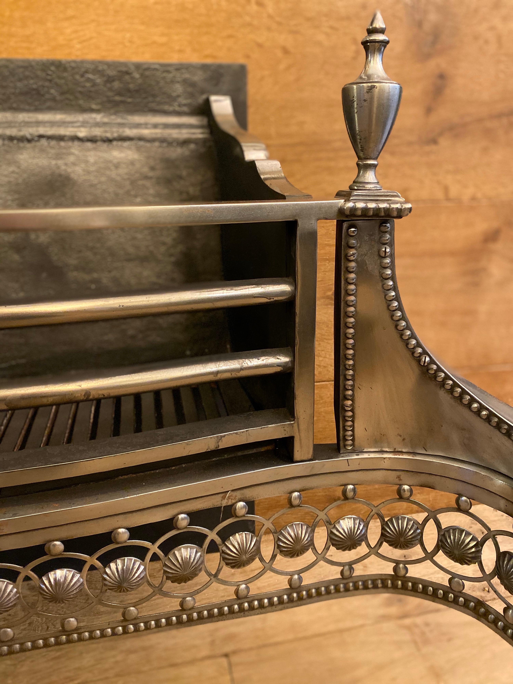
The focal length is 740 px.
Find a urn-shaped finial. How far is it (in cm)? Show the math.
Pixel: (371, 107)
Endpoints: (364, 189), (377, 12)
Span in pixels = sqrt((377 - 364)^2 + (189 - 12)^2) = 177 px
True span ≈ 12.3 cm
Depth = focal length * true span / span in pixels = 740 * 12.3 / 177 = 51.4 cm
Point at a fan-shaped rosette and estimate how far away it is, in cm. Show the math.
Pixel: (61, 585)
Endpoints: (39, 590), (83, 581)
Span in pixels = sqrt((83 - 39)^2 + (590 - 581)^2) = 45 px
True span ≈ 3.1 cm
Depth = focal length * true span / span in pixels = 740 * 3.1 / 45 = 51.0 cm
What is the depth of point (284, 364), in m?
0.525
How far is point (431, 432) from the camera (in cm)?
55.6
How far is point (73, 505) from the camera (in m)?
0.502
